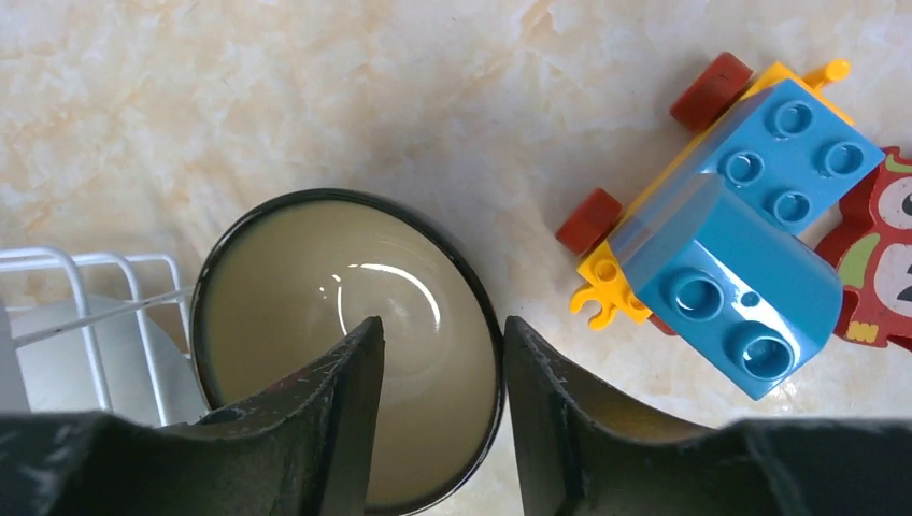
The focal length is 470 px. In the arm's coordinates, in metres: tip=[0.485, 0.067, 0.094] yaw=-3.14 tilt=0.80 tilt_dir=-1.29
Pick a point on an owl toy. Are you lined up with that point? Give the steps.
Owl toy: pixel (866, 247)
Spot straight below the gripper: (488, 289)
Offset right in the image ~ 0.139 m
Offset up in the image ~ 0.025 m
Image right, in the arm's axes = (cos(yaw), sin(yaw)) = (cos(-3.14), sin(-3.14)) = (-1.000, -0.002)
Image up, in the arm's axes = (-sin(yaw), cos(yaw)) = (0.002, -1.000)
Move = offset right * image right + offset up * image up = 0.139 * (-1.000, -0.002) + 0.025 * (0.002, -1.000) = (-0.139, -0.025) m
Goal = tip + move = (0.485, 0.067) + (-0.139, -0.025) = (0.346, 0.042) m
Distance to move = sqrt((-0.139)**2 + (-0.025)**2) = 0.141 m
Lined up (within 0.02 m)? 0.141 >= 0.02, so no
